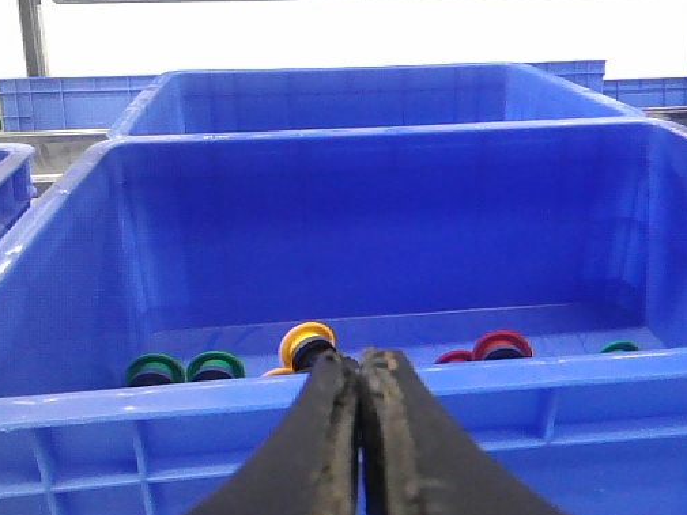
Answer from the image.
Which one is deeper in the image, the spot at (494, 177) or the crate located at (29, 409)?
spot at (494, 177)
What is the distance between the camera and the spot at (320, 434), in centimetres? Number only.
8.9
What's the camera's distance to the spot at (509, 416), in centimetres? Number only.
22.4
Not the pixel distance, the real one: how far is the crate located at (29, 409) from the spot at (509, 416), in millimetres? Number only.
151
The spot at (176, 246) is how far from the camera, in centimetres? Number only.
51.3
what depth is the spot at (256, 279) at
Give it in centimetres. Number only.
53.1
